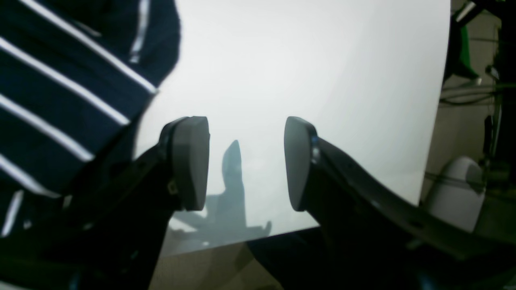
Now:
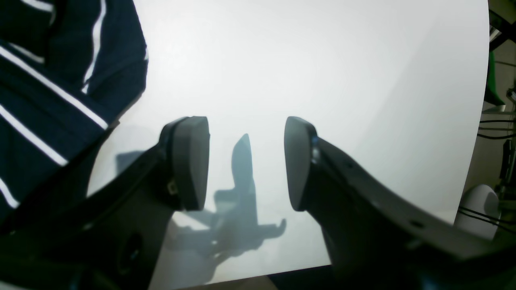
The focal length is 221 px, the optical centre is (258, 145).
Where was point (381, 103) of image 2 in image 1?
[346, 70]
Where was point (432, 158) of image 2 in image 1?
[402, 124]
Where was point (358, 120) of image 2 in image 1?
[324, 87]
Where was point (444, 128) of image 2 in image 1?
[411, 94]
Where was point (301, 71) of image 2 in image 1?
[262, 39]
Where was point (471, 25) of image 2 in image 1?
out of view
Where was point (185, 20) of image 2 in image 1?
out of view
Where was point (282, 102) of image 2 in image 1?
[246, 71]
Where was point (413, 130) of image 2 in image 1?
[381, 96]
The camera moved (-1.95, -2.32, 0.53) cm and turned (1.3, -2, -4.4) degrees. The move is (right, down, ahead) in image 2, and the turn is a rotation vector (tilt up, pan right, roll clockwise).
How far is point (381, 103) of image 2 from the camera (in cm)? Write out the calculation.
Match in image 1: (346, 70)
Lens distortion: small
Without the rotation = (346, 70) rotated by (-1.3, 2, 4.4) degrees = (360, 82)
Disparity in x = 360 - 381 = -21 px
Pixels from centre = 360 - 258 = 102 px
Depth = (focal length * move right - pixels from centre * move ahead) / disparity = (221 * (-1.95) - 102 * 0.53) / (-21) = (-430.95 - 54.06) / (-21) = -485.01 / (-21) = 23.1 cm
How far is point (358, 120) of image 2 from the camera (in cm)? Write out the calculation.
Match in image 1: (324, 87)
Lens distortion: small
Without the rotation = (324, 87) rotated by (-1.3, 2, 4.4) degrees = (336, 97)
Disparity in y = 97 - 120 = -23 px
Pixels from centre = 97 - 145 = -48 px
Depth = (focal length * move down - pixels from centre * move ahead) / disparity = (221 * (-2.32) - (-48) * 0.53) / (-23) = (-512.72 - (-25.44)) / (-23) = -487.28 / (-23) = 21.2 cm
